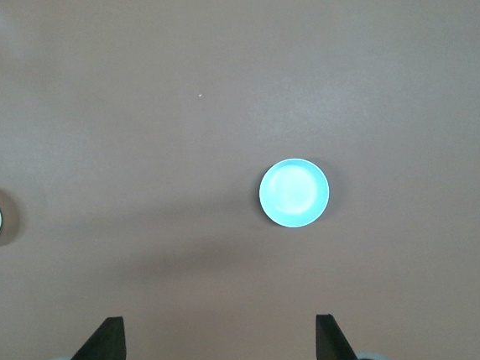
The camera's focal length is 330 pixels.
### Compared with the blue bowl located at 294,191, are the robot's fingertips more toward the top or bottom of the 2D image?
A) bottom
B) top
A

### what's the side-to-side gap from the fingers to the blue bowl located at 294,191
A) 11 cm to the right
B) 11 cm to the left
A

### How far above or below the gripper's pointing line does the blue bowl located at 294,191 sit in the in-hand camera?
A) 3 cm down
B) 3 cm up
B

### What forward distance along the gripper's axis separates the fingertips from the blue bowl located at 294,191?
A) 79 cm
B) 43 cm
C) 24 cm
B

